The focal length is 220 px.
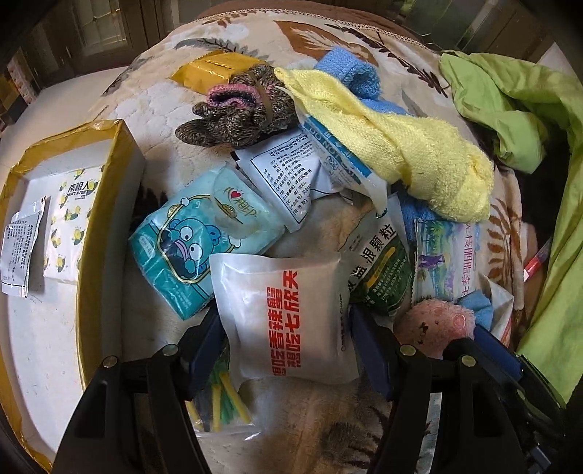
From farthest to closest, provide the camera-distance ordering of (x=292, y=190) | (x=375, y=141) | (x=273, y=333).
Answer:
(x=292, y=190)
(x=273, y=333)
(x=375, y=141)

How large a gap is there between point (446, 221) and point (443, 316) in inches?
2.63

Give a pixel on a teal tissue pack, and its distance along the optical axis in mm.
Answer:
[197, 237], 103 mm

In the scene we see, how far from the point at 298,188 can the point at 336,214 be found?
0.101ft

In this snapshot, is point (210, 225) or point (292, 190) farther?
point (292, 190)

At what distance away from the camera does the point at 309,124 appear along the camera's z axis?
0.087m

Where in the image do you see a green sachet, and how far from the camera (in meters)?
[383,270], 0.119 meters

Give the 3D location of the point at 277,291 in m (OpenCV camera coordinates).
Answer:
(-0.005, 0.020, 0.100)

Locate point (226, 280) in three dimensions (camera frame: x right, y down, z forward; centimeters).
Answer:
(-2.9, 1.6, 10.1)

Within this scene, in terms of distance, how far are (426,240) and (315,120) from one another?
0.354 ft

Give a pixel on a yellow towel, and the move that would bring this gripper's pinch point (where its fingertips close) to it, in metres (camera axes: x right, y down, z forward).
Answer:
[401,146], offset (0.044, -0.074, -0.057)

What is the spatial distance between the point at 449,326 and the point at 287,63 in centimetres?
25.7

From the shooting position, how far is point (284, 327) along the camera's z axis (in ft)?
0.326

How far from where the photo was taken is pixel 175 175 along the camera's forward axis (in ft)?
0.425

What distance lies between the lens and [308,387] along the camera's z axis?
0.112 metres

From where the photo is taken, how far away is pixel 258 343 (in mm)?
100

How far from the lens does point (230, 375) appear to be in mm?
103

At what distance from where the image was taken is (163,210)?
105 mm

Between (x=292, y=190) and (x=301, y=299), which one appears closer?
(x=301, y=299)

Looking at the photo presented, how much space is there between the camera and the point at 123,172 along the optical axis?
96mm

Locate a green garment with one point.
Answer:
(510, 109)

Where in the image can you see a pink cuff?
(239, 90)

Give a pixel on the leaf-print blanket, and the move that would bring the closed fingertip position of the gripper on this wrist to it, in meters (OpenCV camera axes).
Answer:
(310, 419), offset (0.013, 0.071, -0.023)
